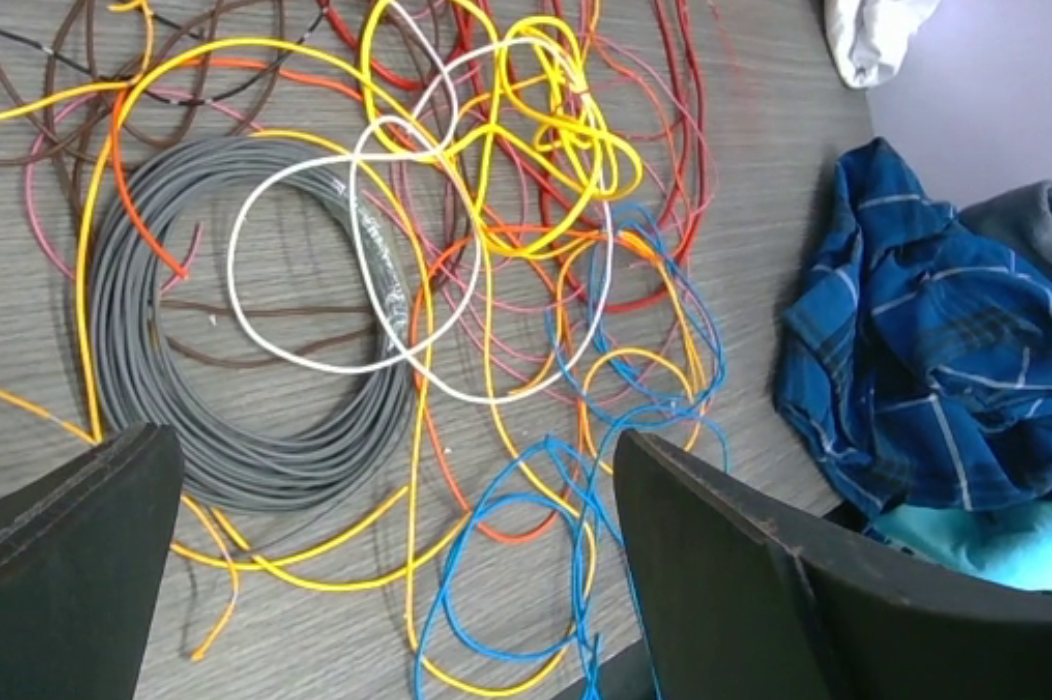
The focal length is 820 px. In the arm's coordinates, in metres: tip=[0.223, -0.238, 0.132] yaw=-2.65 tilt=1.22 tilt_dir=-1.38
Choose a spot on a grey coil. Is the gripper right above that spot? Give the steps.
Grey coil: pixel (243, 471)
Going straight down, the gripper lands at: (147, 488)
Gap right in the picture ≈ 0.026 m
Gap up in the picture ≈ 0.006 m
Picture right, in the arm's axes = (cos(yaw), sin(yaw)) = (cos(-2.65), sin(-2.65)) = (-0.882, -0.472)
Picture up, in the arm's axes = (-sin(yaw), cos(yaw)) = (0.472, -0.882)
Move = gap right × picture right + gap up × picture up = 0.026 × (-0.882, -0.472) + 0.006 × (0.472, -0.882) = (-0.020, -0.018) m
Target = tip + move = (0.223, -0.238) + (-0.020, -0.018) = (0.203, -0.256) m
Distance to move = √((-0.020)² + (-0.018)²) = 0.027 m
Lined up (within 0.02 m)? 0.027 ≥ 0.02, so no
